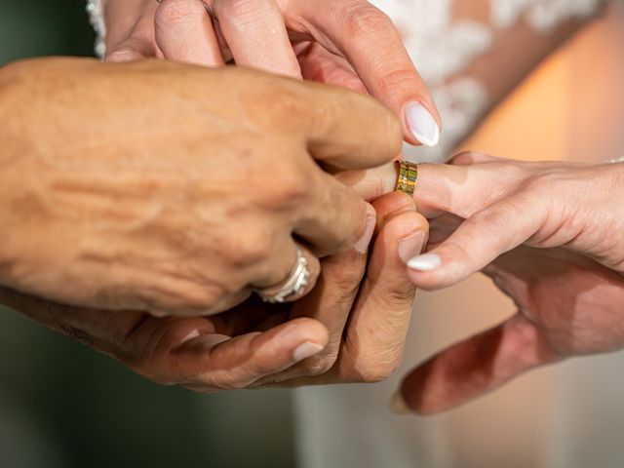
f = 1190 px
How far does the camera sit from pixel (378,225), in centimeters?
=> 43.9 cm, roughly.
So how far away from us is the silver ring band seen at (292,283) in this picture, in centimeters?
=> Roughly 39.0 cm.
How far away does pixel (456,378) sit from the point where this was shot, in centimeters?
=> 56.7 cm, roughly.
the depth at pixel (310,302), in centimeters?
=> Maybe 44.0 cm.
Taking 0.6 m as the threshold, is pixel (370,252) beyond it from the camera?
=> No
